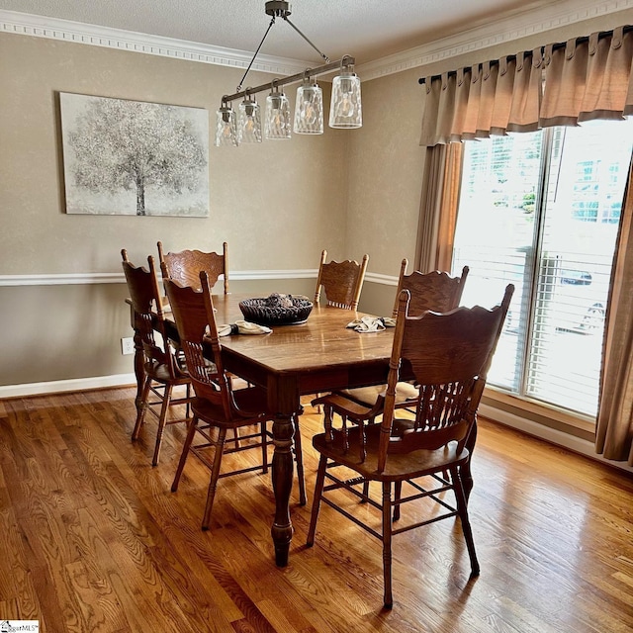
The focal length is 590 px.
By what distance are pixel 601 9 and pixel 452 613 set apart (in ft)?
9.86

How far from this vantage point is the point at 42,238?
13.3 feet

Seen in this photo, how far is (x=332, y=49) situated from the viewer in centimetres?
438

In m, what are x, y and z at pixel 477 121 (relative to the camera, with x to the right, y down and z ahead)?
(1.01, -1.22, 3.67)

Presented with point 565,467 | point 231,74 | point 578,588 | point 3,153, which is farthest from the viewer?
point 231,74

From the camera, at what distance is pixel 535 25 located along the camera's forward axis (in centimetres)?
341

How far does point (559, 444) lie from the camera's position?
11.3 feet

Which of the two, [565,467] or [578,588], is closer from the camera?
[578,588]

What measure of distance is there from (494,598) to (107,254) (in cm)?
342

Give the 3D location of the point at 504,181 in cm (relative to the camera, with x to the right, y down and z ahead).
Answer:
(120, -86, 372)

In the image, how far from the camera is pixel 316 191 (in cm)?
509

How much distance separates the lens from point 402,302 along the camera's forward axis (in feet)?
5.91

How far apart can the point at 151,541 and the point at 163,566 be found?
0.62ft

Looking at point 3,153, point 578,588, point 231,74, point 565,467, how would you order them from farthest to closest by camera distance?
1. point 231,74
2. point 3,153
3. point 565,467
4. point 578,588

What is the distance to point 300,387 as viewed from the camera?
2133 mm

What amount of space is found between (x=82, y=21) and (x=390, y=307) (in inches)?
118

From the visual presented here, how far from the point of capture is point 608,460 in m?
3.17

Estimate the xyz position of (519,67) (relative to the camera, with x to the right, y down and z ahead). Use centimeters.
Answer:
(117, -143, 337)

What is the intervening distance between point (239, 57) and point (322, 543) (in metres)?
3.66

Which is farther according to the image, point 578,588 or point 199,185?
point 199,185

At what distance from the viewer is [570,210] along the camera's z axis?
3.34 metres

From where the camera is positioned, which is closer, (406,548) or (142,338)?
(406,548)

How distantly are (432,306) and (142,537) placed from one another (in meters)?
1.75
